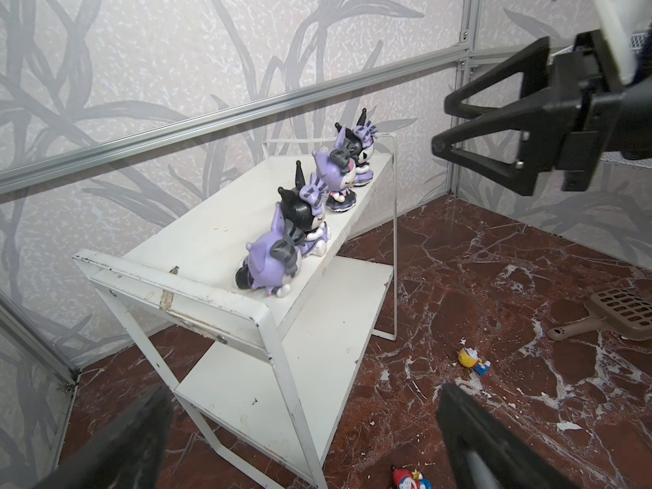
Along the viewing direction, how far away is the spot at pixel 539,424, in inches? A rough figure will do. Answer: 16in
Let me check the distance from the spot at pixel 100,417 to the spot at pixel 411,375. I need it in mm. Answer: 573mm
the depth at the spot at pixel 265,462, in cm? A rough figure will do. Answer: 40cm
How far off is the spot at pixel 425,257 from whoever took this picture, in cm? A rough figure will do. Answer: 71cm
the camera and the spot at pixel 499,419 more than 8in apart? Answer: yes
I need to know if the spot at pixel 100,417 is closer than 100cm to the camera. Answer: yes
